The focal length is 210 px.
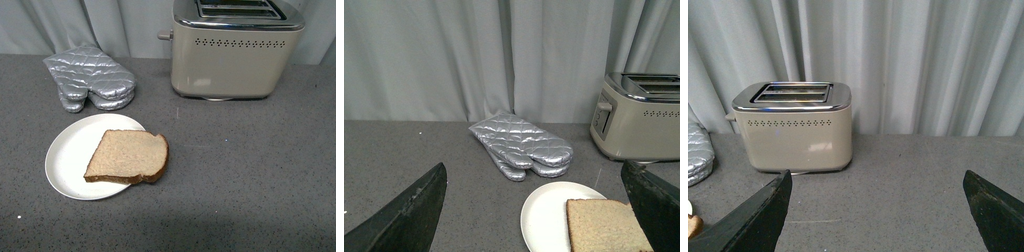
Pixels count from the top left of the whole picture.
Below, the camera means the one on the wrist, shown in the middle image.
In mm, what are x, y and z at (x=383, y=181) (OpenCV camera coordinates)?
(-286, 118, 463)

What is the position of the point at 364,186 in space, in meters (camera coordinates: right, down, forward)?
(-0.320, 0.124, 0.450)

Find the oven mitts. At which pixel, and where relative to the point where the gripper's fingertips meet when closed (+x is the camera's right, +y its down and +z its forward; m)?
[522,144], offset (0.018, 0.022, 0.443)

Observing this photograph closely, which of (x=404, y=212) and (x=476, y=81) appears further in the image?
(x=476, y=81)

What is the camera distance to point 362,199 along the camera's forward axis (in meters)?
0.421

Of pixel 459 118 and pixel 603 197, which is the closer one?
pixel 603 197

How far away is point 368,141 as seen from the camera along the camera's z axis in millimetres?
584

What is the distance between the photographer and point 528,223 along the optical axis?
0.387 m

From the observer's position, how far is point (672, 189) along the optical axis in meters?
0.075

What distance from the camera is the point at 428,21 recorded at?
0.523 m

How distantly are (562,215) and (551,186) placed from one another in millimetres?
64

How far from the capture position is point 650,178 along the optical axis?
0.081m

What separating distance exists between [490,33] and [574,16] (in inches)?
8.49

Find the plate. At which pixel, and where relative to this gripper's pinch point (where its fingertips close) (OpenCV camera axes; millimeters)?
(546, 217), offset (56, 152, 298)

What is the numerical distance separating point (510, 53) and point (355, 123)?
1.784ft

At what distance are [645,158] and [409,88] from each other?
681mm

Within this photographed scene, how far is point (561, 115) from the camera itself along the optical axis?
2.259 feet

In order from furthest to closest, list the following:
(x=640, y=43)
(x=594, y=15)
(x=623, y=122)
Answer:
(x=640, y=43), (x=594, y=15), (x=623, y=122)

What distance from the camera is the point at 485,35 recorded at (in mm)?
531
